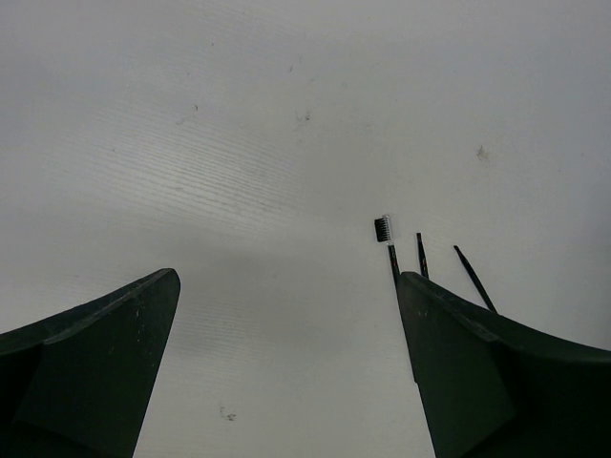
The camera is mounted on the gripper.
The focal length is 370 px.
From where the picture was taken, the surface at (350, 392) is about thirty-six centimetres away.
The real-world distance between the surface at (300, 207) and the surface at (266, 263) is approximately six centimetres.
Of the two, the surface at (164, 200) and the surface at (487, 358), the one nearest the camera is the surface at (487, 358).
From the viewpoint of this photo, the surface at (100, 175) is twenty-nine centimetres away.
